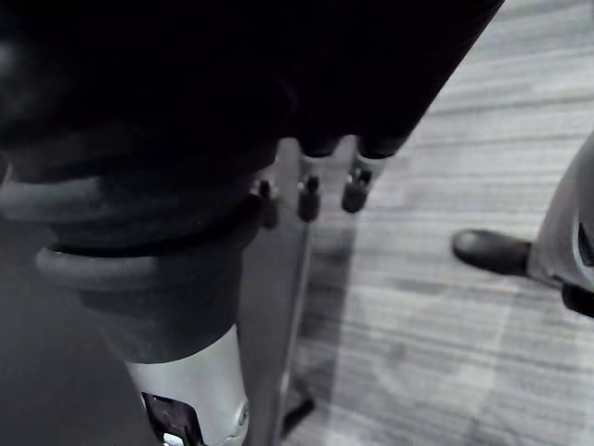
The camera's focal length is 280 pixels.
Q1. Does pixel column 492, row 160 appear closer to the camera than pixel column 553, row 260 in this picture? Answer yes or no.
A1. no

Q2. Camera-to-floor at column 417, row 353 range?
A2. About 52.2 centimeters.

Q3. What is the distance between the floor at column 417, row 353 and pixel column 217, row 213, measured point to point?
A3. Roughly 57.1 centimeters.

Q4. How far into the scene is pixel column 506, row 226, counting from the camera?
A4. I'd say 49.2 centimeters.

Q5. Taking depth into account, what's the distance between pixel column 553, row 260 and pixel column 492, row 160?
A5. It comes to 33.1 centimeters.

